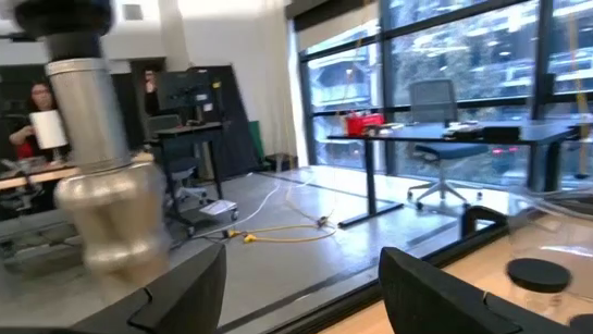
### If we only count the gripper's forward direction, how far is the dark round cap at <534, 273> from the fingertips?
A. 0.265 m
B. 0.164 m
B

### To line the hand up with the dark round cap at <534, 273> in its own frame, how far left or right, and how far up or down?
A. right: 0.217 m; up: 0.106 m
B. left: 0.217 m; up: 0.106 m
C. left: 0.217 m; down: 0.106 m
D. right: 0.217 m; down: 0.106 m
D

